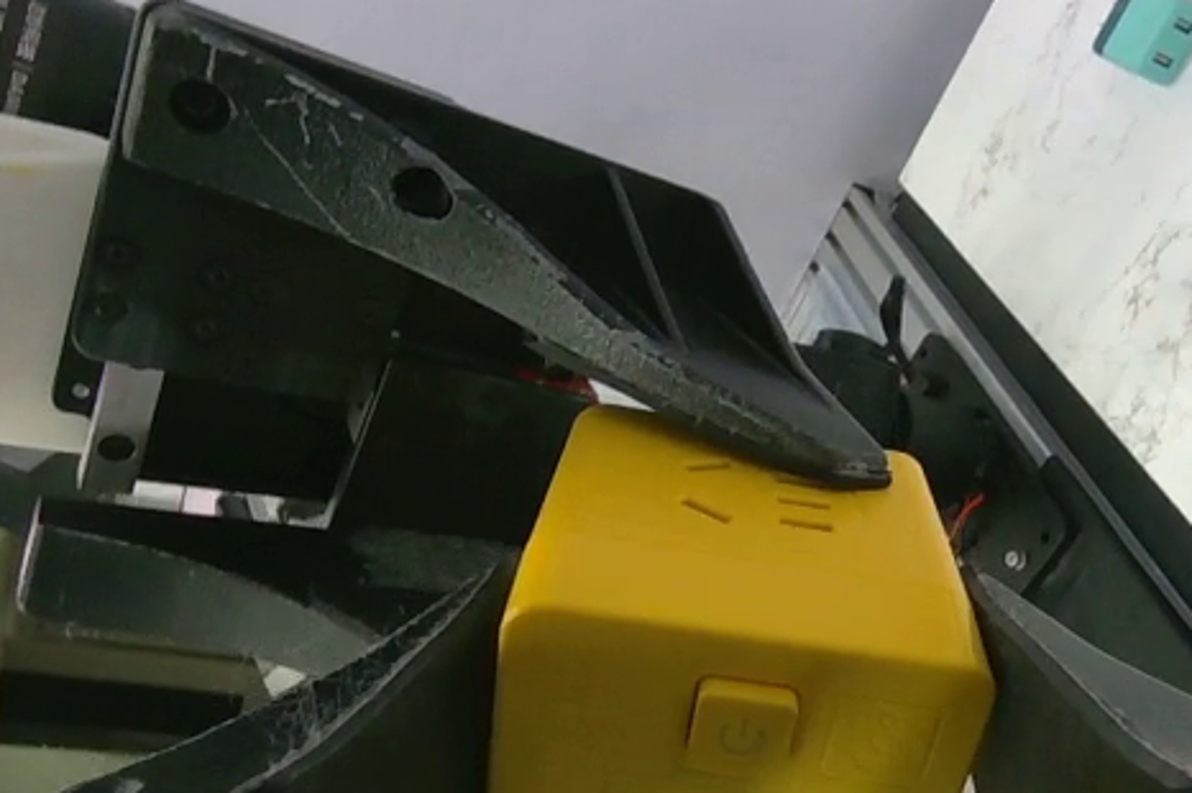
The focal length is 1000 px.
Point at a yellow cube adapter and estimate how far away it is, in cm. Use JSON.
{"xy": [745, 689], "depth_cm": 11.8}
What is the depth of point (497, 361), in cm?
20.9
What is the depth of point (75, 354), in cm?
17.7
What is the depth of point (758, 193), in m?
0.810
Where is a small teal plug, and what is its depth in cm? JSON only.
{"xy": [1149, 37], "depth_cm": 50.5}
